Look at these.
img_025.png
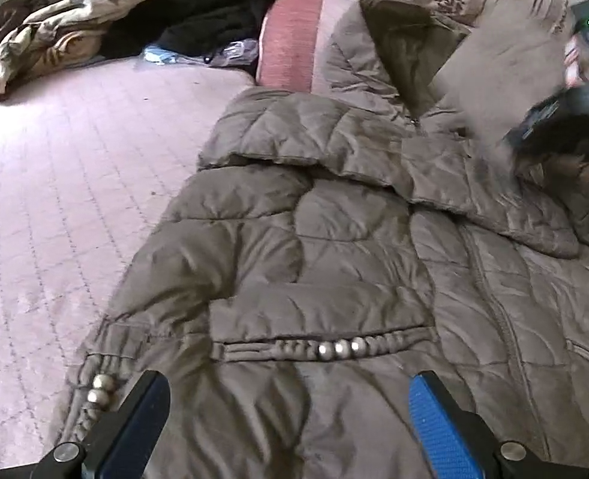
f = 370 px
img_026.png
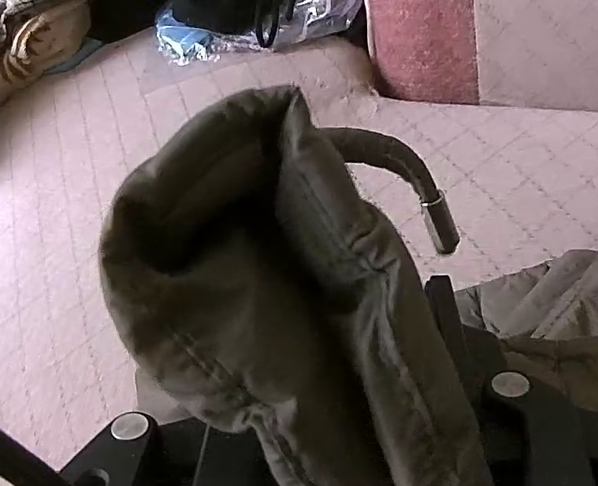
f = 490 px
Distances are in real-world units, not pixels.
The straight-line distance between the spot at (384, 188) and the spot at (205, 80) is 22.1cm.
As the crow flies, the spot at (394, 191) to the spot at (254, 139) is 29.8cm.
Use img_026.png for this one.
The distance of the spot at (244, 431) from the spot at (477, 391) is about 3.9cm.
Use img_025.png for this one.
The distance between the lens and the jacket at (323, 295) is 22.6cm.
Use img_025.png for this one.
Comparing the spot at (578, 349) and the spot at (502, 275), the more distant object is the spot at (502, 275).
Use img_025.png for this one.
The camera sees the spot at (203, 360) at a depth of 18.4cm.
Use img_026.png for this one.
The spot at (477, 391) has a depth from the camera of 7.7cm.
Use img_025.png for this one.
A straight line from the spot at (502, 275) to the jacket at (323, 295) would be 16.9cm long.
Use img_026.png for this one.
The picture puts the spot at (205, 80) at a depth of 46.0cm.
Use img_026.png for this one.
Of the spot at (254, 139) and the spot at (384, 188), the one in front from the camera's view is the spot at (254, 139).
